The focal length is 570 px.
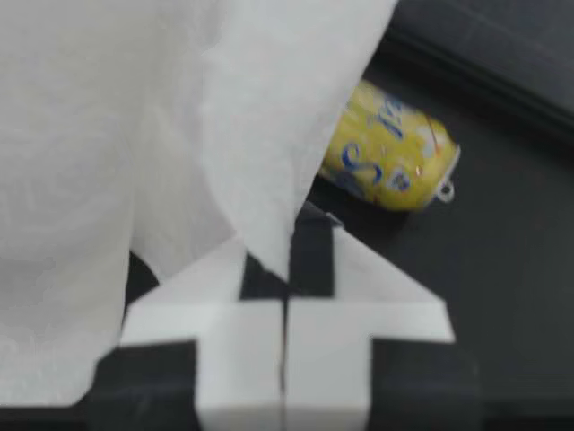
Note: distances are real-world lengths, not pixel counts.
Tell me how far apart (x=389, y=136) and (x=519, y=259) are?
5.40 inches

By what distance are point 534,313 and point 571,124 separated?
20.1 centimetres

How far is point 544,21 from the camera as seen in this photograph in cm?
45.8

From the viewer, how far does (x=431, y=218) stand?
395 millimetres

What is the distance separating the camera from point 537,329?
0.363 metres

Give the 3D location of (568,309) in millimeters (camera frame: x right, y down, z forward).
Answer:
(189, 57, 379)

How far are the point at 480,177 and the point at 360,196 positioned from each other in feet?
0.408

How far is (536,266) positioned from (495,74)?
180 millimetres

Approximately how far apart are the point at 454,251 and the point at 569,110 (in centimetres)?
20.4

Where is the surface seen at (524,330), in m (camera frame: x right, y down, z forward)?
(0.151, 0.067, 0.359)

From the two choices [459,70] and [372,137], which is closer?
[372,137]

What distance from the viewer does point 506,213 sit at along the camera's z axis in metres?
0.419

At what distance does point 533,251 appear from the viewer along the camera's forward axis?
0.402 m

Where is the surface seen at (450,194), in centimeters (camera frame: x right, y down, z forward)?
(11.8, -2.1, 40.5)

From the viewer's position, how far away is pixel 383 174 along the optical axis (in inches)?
13.52

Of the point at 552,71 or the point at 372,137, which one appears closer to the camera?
the point at 372,137

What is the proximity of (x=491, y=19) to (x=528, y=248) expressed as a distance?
0.647 feet

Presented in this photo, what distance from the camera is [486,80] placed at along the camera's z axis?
48.1 centimetres

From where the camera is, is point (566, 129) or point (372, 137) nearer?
point (372, 137)

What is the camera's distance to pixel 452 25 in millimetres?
482

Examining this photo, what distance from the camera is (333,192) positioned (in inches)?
15.23
